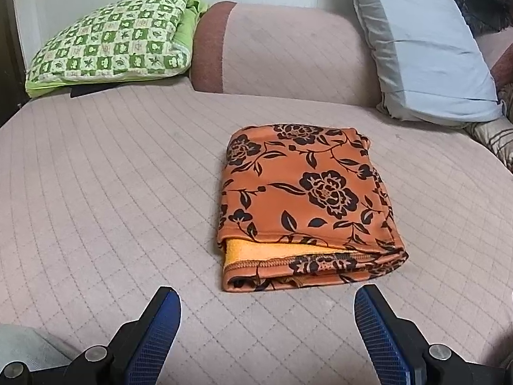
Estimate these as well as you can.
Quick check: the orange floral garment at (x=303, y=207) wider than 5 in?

Yes.

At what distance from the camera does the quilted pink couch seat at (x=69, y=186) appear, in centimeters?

52.3

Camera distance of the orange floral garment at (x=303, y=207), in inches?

17.5

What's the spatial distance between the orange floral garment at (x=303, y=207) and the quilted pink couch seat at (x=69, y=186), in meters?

0.434

